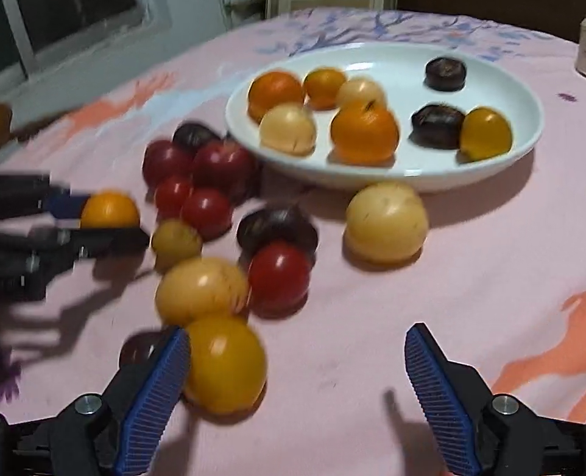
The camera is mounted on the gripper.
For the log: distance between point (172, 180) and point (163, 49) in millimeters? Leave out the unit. 1402
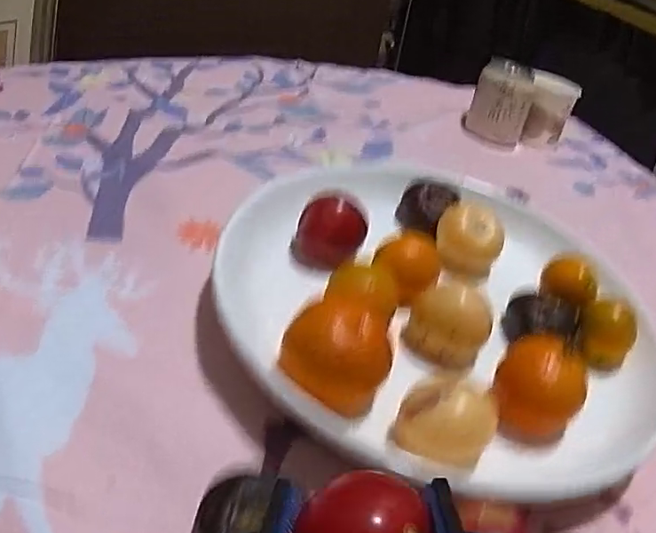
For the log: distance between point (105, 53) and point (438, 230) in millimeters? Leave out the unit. 1181
